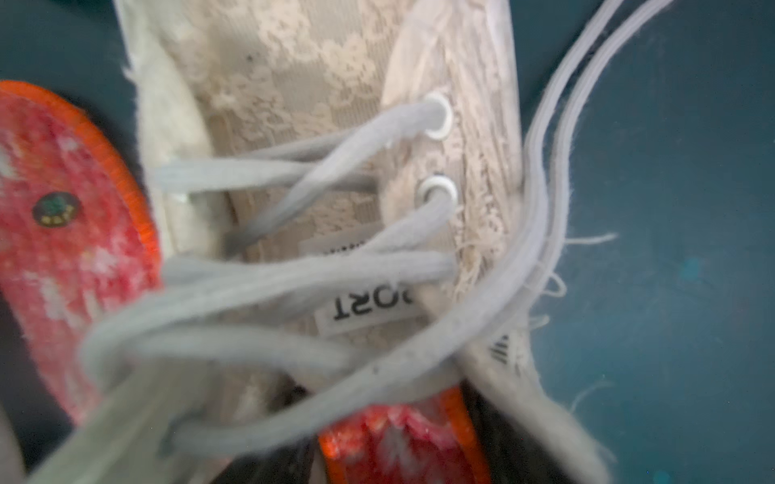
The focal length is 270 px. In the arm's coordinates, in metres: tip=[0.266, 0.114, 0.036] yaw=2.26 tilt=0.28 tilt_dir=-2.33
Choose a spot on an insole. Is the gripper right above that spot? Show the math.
Insole: pixel (398, 443)
Where the gripper would land: (393, 392)
Error right in the picture ≈ 0.002 m
Error up in the picture ≈ -0.002 m
Picture right, in the arm's axes = (cos(yaw), sin(yaw)) = (cos(2.26), sin(2.26)) = (-0.636, 0.772)
Picture up, in the arm's axes = (-sin(yaw), cos(yaw)) = (-0.772, -0.636)
Move = error right · picture right + error up · picture up = 0.002 · (-0.636, 0.772) + (-0.002) · (-0.772, -0.636) = (0.000, 0.003) m
Target = tip + move = (0.266, 0.114) + (0.000, 0.003) = (0.266, 0.117) m
Distance to move = √(0.000² + 0.003²) = 0.003 m
Lined up (within 0.02 m)? 0.003 < 0.02, so yes
